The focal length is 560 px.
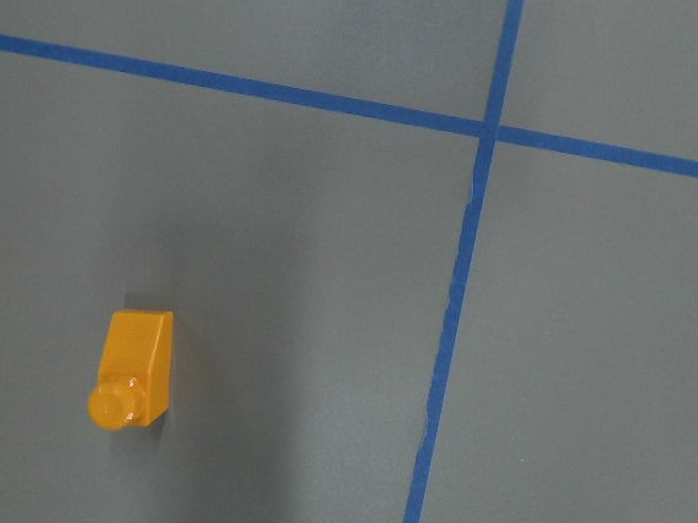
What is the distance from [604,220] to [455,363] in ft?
0.43

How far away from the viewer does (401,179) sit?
0.36m

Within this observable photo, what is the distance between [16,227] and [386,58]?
25.8 centimetres

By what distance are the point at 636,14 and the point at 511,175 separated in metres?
0.13

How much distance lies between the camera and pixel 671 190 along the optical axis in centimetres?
35.9

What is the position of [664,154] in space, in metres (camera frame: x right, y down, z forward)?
(0.197, -0.067, 0.359)

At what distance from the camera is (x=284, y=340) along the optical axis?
0.36 meters

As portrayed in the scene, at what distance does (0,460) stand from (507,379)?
13.01 inches

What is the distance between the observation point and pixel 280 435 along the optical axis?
360 mm

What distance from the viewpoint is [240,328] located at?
1.175 ft

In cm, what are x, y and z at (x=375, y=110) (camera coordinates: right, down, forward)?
(1.7, -9.5, 35.5)

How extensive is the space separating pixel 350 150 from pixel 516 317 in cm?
14.9

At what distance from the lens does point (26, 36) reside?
35.1 centimetres

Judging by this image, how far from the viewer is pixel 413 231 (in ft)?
1.18

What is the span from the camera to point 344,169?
14.03 inches

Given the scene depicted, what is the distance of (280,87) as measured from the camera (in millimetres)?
354

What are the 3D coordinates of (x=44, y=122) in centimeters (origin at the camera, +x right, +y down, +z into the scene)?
(-19.2, -8.8, 35.3)

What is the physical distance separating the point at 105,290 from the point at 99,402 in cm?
7.9
